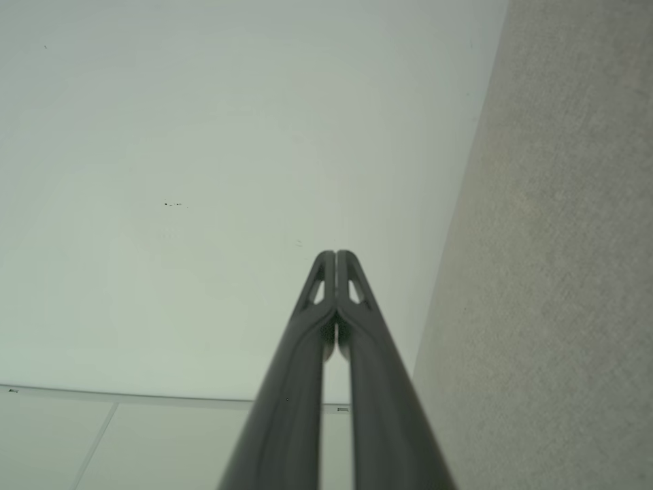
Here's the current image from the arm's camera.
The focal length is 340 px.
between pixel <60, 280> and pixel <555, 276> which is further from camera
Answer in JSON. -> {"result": "pixel <60, 280>"}
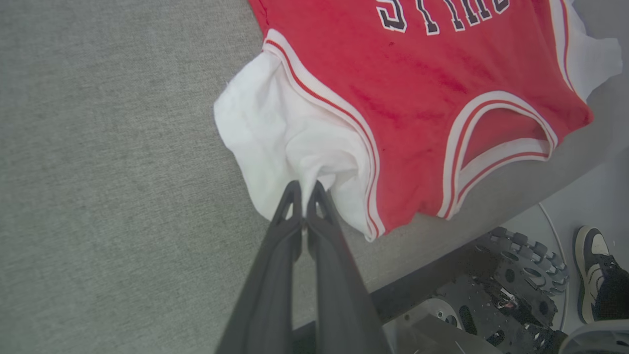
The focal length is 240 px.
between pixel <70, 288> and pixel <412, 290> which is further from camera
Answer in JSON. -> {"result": "pixel <412, 290>"}
